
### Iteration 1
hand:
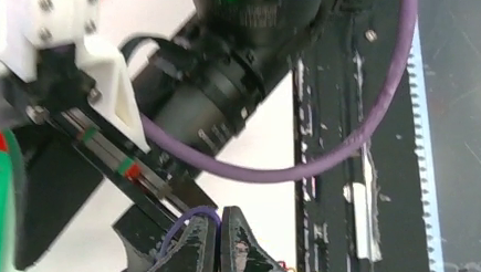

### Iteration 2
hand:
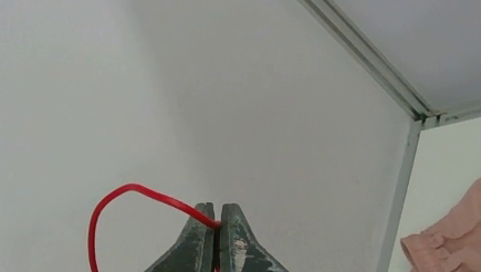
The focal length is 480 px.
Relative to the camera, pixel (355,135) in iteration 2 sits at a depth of 0.806 meters.
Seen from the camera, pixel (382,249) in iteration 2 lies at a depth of 0.776 meters.
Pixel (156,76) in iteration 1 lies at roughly 0.217 meters from the camera.
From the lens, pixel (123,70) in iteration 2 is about 0.580 meters away.
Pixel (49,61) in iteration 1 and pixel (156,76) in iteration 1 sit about 0.082 meters from each other.
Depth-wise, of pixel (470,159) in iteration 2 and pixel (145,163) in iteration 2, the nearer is pixel (145,163) in iteration 2.
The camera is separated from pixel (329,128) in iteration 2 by 0.771 meters.
